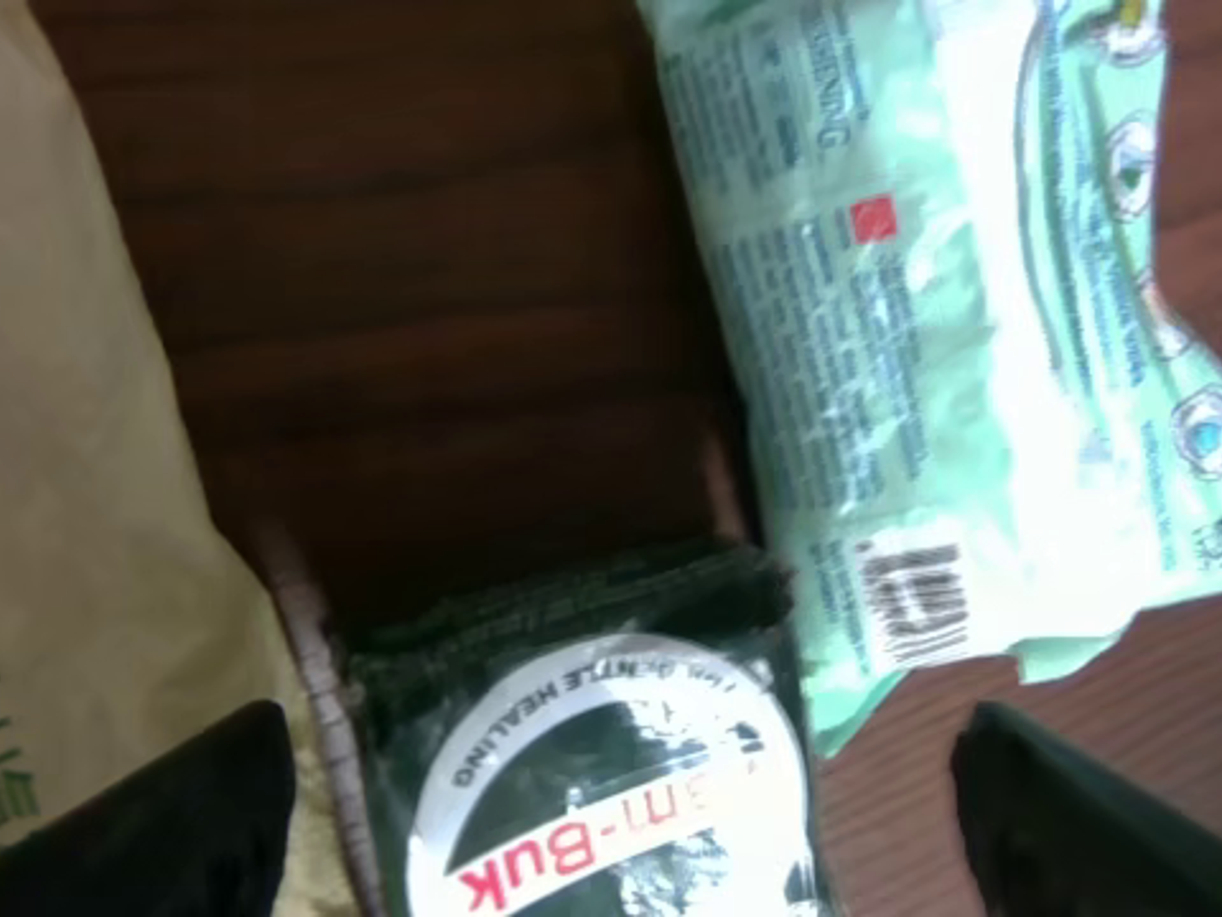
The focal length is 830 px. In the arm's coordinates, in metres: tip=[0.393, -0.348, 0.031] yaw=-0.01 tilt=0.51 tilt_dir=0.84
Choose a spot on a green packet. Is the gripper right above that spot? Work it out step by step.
Green packet: at (579, 709)
Where the gripper would land: (580, 718)
Offset right in the image ≈ 0.000 m
Offset up in the image ≈ 0.001 m
Image right, in the arm's axes = (cos(yaw), sin(yaw)) = (cos(-0.01), sin(-0.01)) = (1.000, -0.010)
Image up, in the arm's axes = (-sin(yaw), cos(yaw)) = (0.010, 1.000)
Move = offset right × image right + offset up × image up = 0.000 × (1.000, -0.010) + 0.001 × (0.010, 1.000) = (0.000, 0.001) m
Target = tip + move = (0.393, -0.348) + (0.000, 0.001) = (0.393, -0.347) m
Length of the move = √(0.000² + 0.001²) = 0.001 m
Lined up (within 0.02 m)? 0.001 < 0.02, so yes
